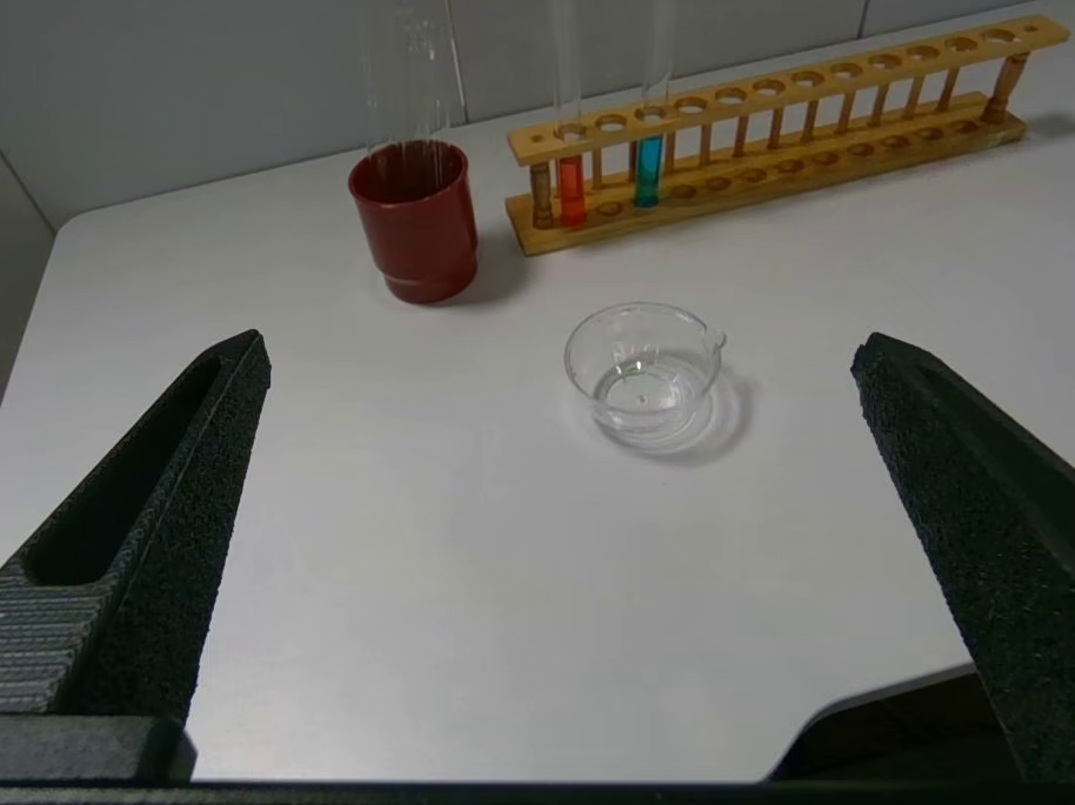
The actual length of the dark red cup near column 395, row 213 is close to 11.1 centimetres.
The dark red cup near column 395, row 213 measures 7.3 centimetres across.
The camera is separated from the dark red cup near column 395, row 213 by 48.3 centimetres.
